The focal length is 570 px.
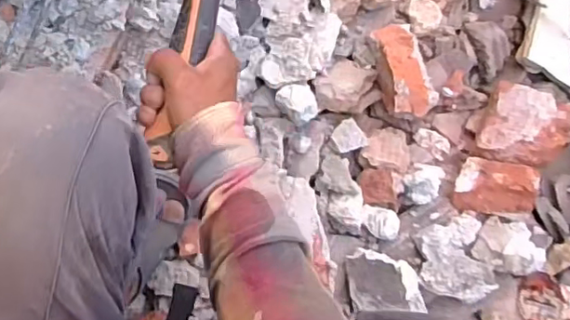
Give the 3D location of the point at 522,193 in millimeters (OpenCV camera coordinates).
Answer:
(306, 40, 791)

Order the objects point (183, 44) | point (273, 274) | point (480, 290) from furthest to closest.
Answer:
point (480, 290) → point (183, 44) → point (273, 274)

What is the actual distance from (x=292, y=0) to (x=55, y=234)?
52.4 centimetres

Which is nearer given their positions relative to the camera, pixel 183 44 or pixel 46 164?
pixel 46 164

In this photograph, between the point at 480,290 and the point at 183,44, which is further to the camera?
the point at 480,290

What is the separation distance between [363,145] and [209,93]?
1.341 feet

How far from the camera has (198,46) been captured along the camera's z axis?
448mm

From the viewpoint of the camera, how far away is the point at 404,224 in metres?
0.801

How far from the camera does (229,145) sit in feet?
1.360

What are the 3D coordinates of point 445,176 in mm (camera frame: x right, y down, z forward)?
(218, 19, 823)

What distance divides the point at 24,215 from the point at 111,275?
3.46 inches

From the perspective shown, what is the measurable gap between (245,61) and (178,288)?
331 mm

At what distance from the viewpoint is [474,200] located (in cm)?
81.7

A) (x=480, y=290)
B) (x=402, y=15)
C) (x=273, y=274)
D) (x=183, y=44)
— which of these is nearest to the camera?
(x=273, y=274)

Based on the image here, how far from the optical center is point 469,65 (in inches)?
33.03

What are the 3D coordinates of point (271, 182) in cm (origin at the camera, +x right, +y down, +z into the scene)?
(-1.1, 1.6, 42.6)

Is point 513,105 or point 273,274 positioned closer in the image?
point 273,274

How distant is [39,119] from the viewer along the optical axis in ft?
1.017

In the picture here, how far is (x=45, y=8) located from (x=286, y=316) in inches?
17.47

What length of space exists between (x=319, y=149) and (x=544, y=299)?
1.091 ft

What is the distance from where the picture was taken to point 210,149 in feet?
1.361

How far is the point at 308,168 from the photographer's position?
795 mm

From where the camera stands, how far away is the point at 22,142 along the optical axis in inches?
11.95
